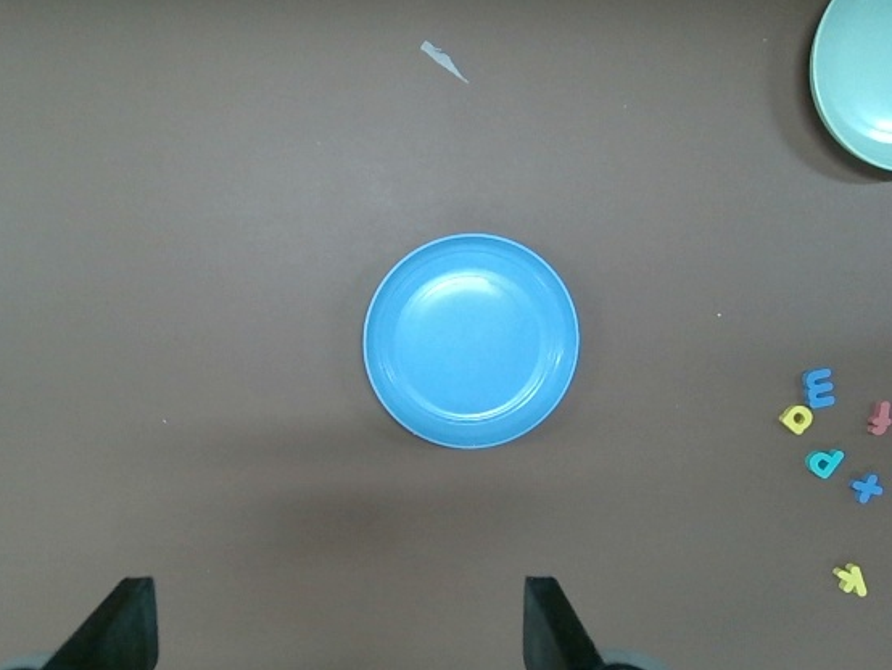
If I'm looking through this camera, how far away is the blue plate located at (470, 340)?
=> Looks like 586mm.
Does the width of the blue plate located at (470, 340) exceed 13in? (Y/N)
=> N
